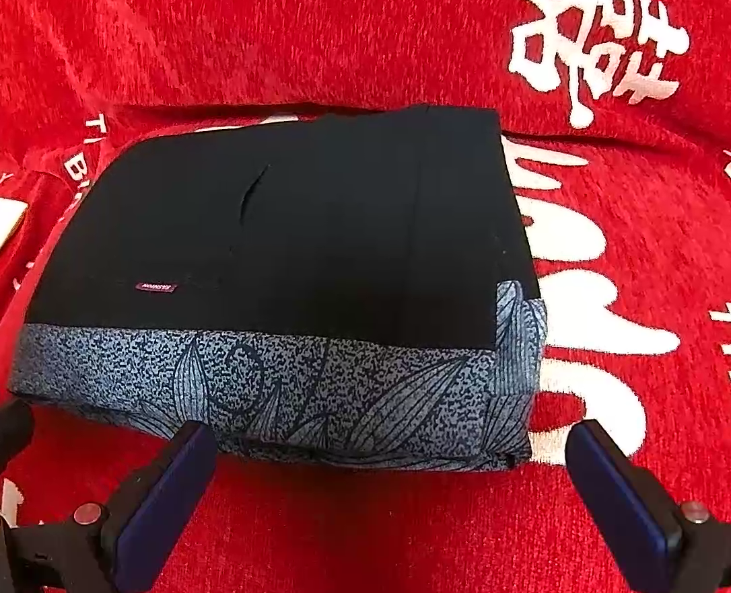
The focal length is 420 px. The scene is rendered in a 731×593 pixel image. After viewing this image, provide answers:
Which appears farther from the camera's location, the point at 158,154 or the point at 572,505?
the point at 158,154

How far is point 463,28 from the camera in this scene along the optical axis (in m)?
0.288

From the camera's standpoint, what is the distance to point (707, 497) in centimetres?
15.1

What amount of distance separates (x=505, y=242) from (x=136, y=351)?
162 mm

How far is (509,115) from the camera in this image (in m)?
0.328

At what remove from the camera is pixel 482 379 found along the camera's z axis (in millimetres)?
136

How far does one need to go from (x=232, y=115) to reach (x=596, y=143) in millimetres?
366

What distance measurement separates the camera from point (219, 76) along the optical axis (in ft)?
1.091

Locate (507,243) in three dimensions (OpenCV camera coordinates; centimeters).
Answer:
(6.1, -2.3, 17.0)

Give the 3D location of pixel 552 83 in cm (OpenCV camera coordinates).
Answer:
(16.6, -19.4, 31.1)

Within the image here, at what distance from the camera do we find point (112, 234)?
20.0 centimetres

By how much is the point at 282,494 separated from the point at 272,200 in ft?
0.468

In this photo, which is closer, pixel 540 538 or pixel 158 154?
pixel 540 538

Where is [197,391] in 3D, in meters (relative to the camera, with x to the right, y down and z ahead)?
(-0.065, 0.036, 0.148)

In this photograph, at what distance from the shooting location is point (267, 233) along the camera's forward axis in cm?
18.5

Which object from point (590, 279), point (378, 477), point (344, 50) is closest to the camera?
point (378, 477)

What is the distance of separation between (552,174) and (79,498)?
1.335 ft

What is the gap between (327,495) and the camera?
0.573 feet

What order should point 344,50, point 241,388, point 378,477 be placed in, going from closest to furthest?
point 241,388
point 378,477
point 344,50

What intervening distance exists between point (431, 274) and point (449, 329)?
0.026 m

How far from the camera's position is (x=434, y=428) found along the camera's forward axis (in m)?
0.135

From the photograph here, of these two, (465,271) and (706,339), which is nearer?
(465,271)

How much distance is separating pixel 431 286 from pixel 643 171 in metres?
0.320
